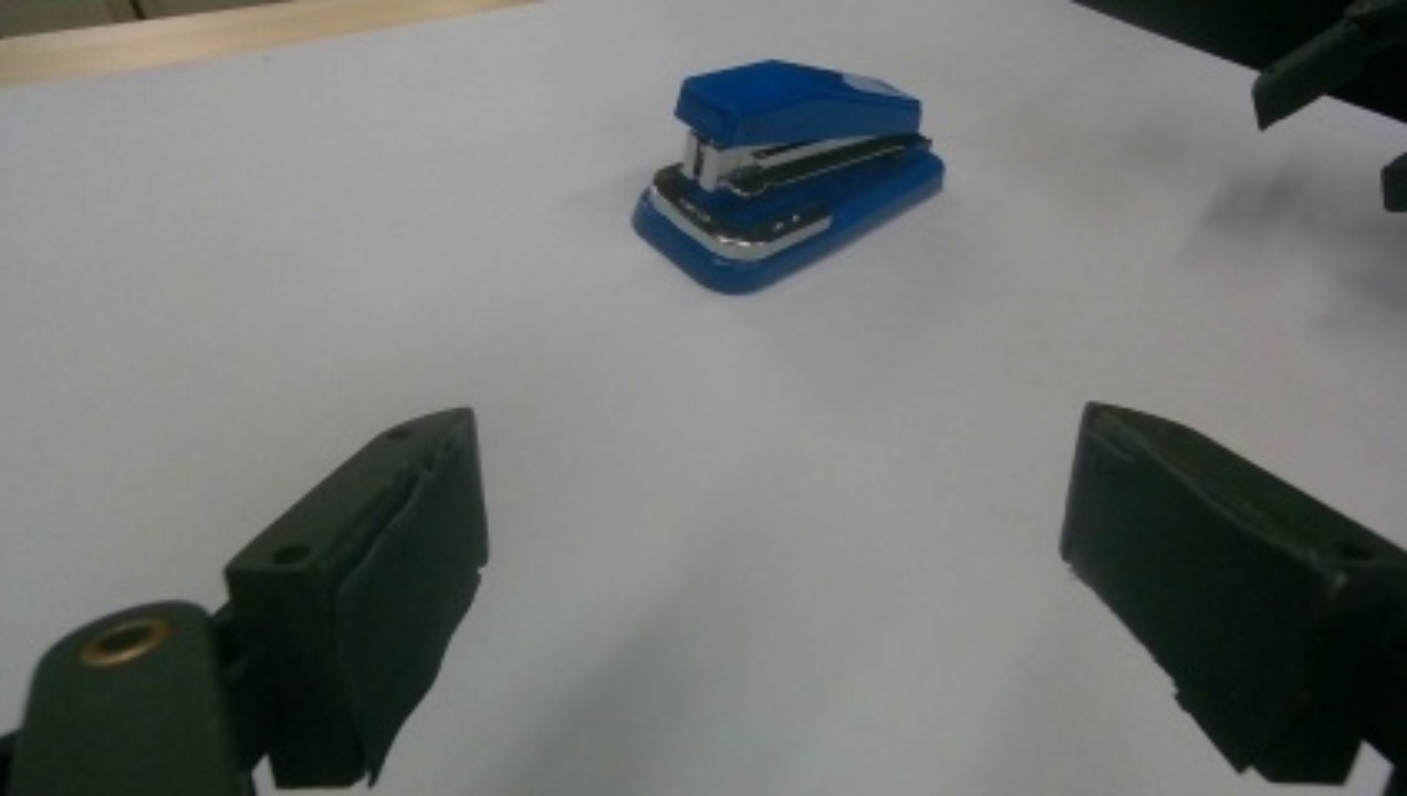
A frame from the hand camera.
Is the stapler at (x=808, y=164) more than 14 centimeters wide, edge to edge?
No
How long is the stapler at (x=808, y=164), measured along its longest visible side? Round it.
Around 11 centimeters
